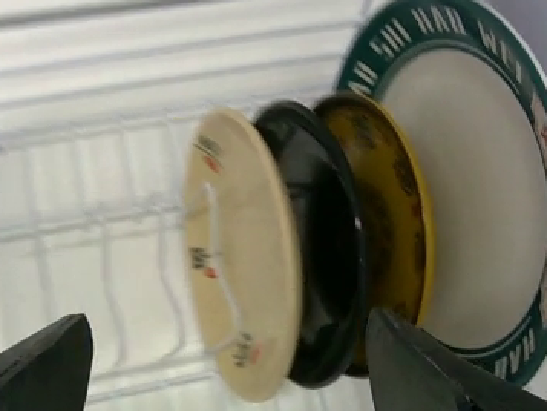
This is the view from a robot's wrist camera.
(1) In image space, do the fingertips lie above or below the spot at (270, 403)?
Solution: above
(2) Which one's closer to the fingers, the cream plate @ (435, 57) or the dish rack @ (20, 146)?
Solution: cream plate
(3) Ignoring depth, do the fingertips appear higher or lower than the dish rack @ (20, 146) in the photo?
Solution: lower
